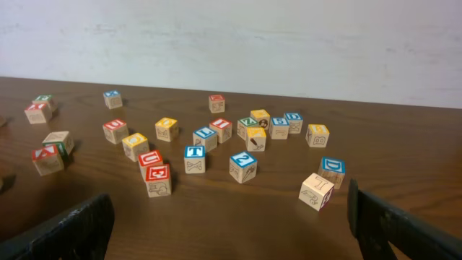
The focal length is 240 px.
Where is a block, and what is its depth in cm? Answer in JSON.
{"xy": [316, 186], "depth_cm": 29.8}
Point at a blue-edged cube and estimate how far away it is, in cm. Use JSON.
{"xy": [330, 172], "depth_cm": 32.3}
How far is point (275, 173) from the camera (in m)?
0.36
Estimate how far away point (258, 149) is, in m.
0.40
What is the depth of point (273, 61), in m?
0.57
